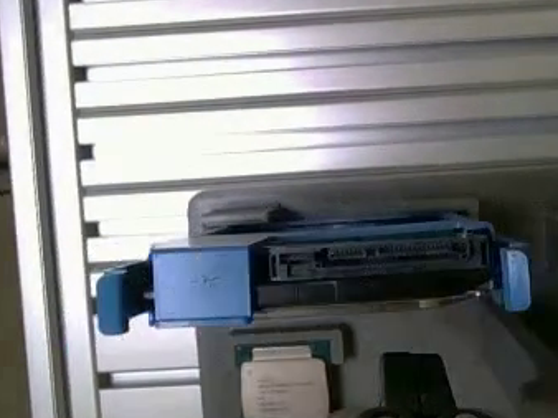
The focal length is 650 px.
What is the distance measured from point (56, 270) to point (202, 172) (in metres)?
0.09

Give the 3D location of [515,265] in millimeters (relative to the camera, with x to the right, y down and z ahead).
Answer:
(59, 14, 157)

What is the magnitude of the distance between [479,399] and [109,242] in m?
0.20

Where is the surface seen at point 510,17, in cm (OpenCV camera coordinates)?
(11.3, -9.4, 30.4)

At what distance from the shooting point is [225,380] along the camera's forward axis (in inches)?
12.88

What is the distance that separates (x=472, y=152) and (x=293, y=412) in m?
0.15

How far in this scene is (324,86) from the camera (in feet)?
1.05

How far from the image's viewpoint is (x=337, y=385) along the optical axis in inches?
12.74

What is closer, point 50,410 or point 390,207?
point 390,207

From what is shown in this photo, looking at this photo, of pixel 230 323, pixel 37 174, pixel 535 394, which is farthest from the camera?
pixel 37 174

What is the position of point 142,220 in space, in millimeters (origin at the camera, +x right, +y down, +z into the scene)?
(-68, 6, 339)

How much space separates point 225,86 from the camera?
0.33m

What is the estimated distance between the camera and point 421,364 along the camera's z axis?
147 millimetres

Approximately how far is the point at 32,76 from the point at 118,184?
2.71 inches

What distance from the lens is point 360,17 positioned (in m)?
0.32

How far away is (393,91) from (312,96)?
0.04 m

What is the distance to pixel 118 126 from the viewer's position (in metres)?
0.34

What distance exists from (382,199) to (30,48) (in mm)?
192

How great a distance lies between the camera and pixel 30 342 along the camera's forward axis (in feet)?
1.14

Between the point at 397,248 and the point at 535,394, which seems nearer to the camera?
the point at 397,248

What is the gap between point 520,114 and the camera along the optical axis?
30.8 cm

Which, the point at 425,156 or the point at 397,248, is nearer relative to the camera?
the point at 397,248

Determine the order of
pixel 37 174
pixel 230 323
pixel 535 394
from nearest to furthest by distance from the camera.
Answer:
pixel 230 323, pixel 535 394, pixel 37 174
